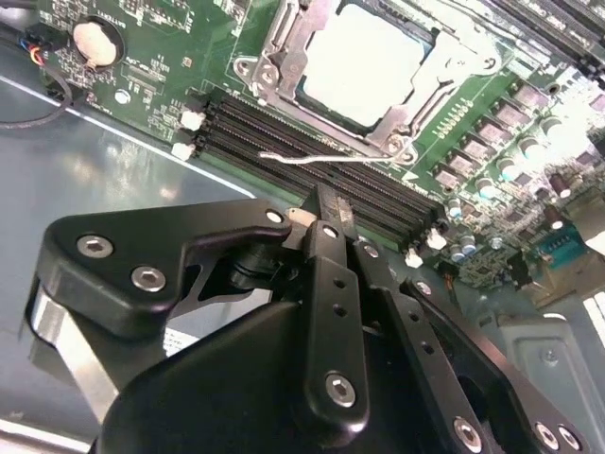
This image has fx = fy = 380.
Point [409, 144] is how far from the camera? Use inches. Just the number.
7.4
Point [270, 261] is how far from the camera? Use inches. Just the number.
4.3
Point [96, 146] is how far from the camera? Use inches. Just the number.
7.6
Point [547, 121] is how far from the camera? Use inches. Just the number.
6.8
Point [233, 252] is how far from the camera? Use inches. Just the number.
4.1
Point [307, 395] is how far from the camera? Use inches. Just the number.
2.4
